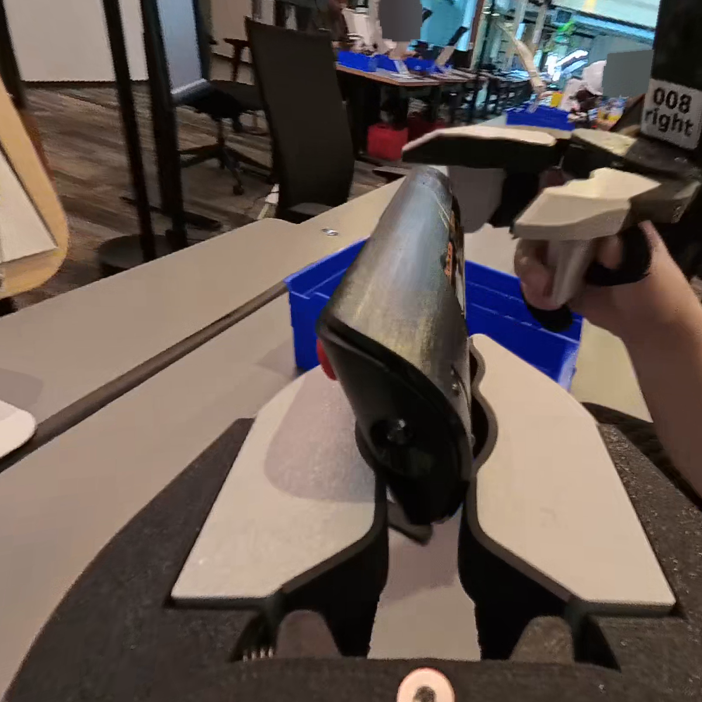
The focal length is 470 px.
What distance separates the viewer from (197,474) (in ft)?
0.283

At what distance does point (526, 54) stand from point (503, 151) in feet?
12.156

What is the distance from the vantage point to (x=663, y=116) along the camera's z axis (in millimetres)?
244

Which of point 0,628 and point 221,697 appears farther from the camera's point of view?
point 0,628

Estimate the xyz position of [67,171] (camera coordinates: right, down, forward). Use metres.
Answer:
(-1.572, -1.028, 3.111)

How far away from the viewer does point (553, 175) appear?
0.265 metres

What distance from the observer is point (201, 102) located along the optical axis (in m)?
3.019

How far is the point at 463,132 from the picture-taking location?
0.245 meters

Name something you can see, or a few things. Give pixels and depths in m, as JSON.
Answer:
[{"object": "blue bin", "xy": [507, 301], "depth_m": 0.576}, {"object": "grey table", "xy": [82, 417], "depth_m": 0.439}, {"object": "black remote", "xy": [404, 343], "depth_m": 0.070}]

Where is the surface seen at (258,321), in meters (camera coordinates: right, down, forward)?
(-0.101, -0.034, 0.599)

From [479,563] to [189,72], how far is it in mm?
1065

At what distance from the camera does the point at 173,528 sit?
0.250ft

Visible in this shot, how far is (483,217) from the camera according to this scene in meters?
0.279

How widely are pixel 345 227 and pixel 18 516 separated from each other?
0.779 m

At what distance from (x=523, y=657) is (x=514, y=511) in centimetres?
2.3

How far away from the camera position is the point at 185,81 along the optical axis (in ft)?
3.016
